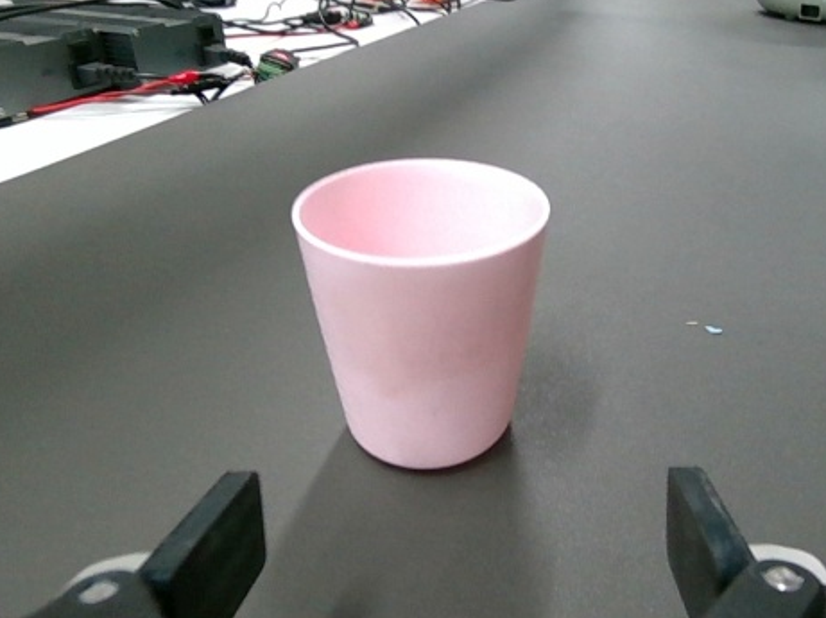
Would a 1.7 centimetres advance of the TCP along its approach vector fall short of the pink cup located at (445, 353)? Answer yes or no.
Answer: Yes.
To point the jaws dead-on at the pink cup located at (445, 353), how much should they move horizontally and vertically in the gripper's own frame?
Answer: 0.9 centimetres left, then 3.1 centimetres up.
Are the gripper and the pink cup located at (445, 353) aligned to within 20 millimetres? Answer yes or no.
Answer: No.
